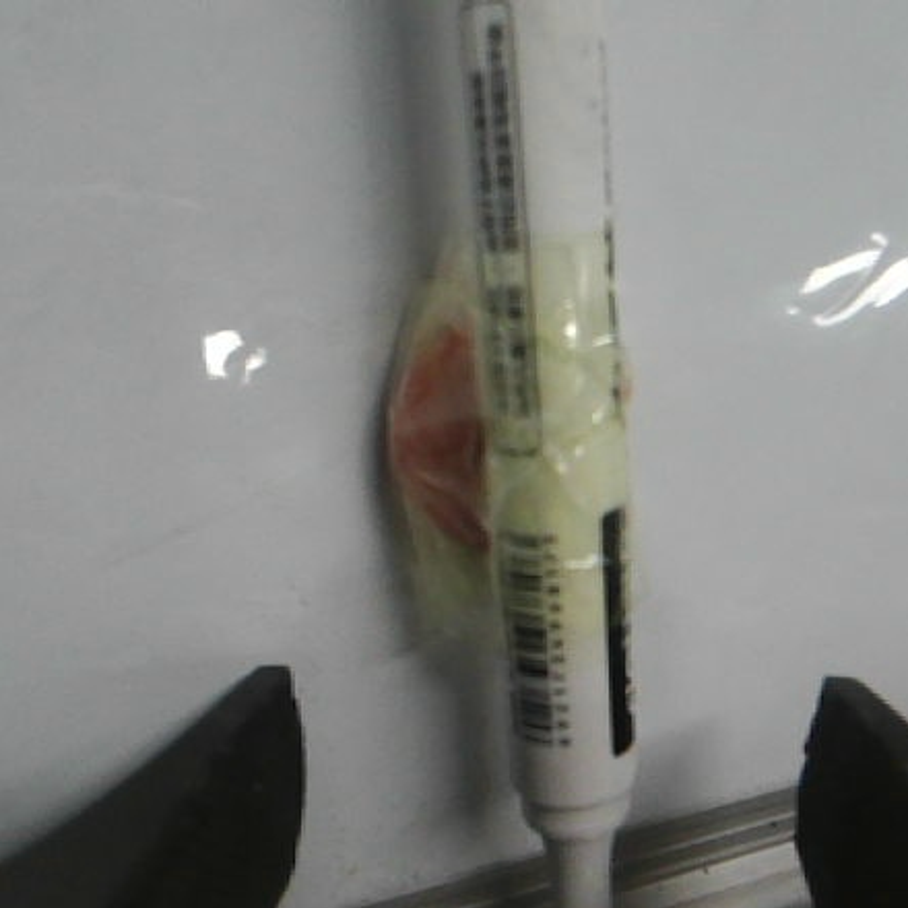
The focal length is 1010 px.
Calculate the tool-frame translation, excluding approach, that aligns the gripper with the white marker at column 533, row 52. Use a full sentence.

To line the gripper up with the white marker at column 533, row 52 in its own frame, it should move 0.2 centimeters to the left and 7.3 centimeters up.

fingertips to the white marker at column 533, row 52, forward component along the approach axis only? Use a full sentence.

The fingertips would draw even with the white marker at column 533, row 52 after a forward move of 0.9 centimeters.

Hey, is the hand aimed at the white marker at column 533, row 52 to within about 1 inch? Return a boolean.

False

